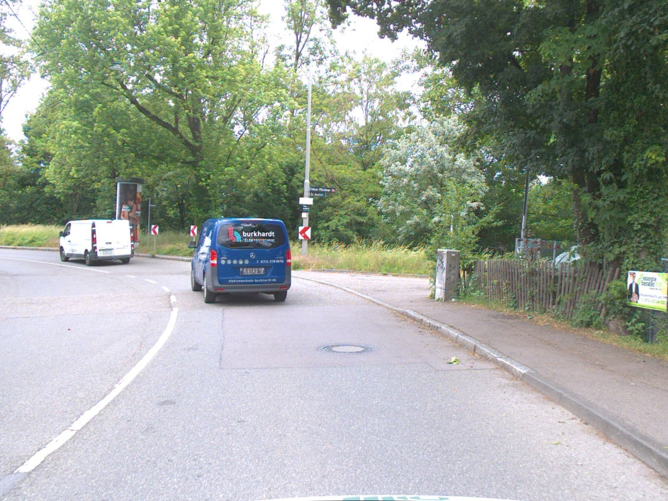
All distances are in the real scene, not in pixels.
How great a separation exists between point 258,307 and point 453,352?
6.39 m

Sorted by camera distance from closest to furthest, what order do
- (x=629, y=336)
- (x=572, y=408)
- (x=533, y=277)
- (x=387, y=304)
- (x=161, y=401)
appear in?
1. (x=572, y=408)
2. (x=161, y=401)
3. (x=629, y=336)
4. (x=533, y=277)
5. (x=387, y=304)

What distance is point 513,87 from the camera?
487 inches

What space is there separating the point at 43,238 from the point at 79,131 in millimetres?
15010

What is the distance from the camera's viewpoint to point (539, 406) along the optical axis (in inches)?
230

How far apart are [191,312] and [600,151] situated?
8.08 metres

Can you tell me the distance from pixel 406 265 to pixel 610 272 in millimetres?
15634

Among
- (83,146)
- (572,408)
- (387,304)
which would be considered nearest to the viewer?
(572,408)

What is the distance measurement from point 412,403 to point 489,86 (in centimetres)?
811

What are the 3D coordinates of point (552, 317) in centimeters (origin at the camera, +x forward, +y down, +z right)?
(1109, 106, 364)

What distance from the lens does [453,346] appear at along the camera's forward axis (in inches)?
357

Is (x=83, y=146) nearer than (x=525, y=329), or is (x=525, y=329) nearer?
(x=525, y=329)

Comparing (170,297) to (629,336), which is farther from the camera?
(170,297)

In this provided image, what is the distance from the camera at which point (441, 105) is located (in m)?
32.8

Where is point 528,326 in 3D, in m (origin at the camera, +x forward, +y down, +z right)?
(10.20, 1.10, 2.97)

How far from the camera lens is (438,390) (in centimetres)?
657

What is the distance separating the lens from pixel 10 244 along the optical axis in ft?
152

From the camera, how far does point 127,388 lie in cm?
673

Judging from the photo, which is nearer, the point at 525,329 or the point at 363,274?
the point at 525,329

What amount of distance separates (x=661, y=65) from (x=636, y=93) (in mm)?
646

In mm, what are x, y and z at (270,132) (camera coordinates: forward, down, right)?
(33725, -5589, -3151)

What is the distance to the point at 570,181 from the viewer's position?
34.9 feet

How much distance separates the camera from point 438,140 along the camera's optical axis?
101 ft
